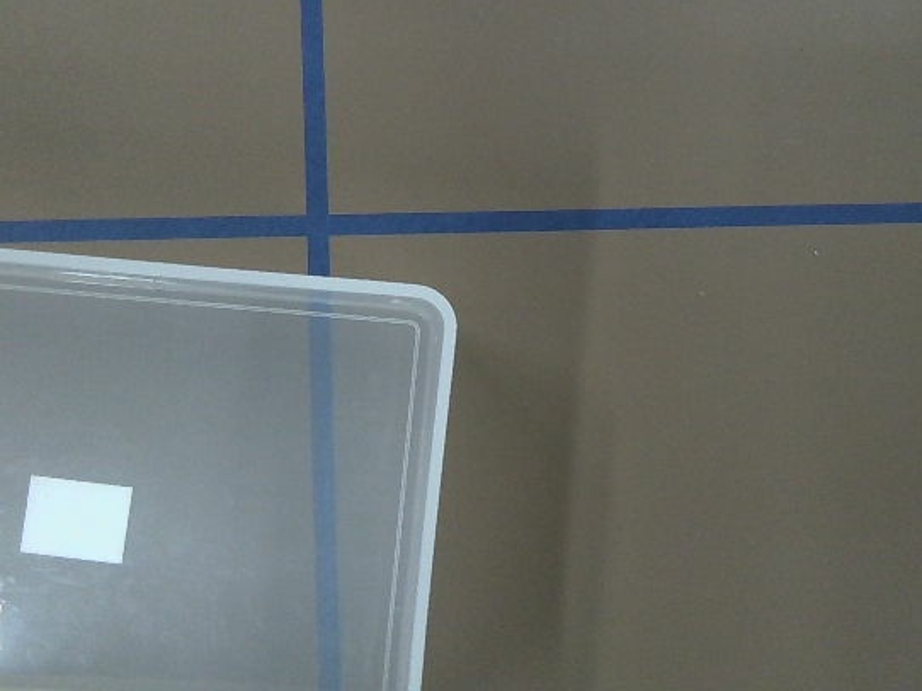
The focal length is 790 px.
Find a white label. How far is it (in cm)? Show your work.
Position in the image: (77, 519)
Opposite edges: (26, 513), (126, 526)
Span in the image = sqrt((126 - 26)^2 + (526 - 513)^2) = 101 px
True span: about 4.4 cm
Distance from the camera = focal length * true span / span in the image = 790 * 4.4 / 101 = 34.4 cm
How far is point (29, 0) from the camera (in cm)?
35.7
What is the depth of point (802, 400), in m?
0.386
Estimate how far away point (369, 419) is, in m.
0.367
